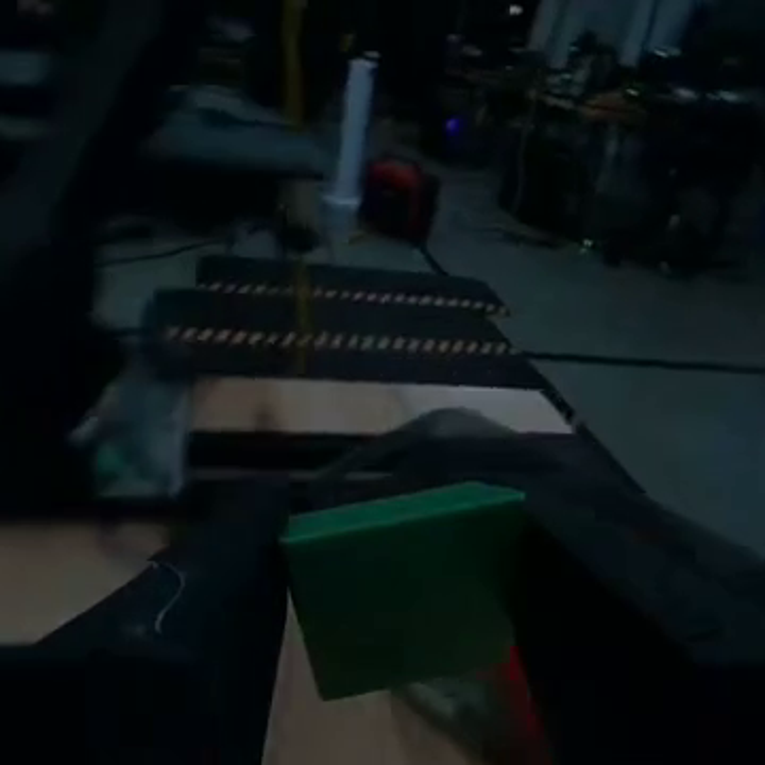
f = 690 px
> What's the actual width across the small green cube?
3.0 cm
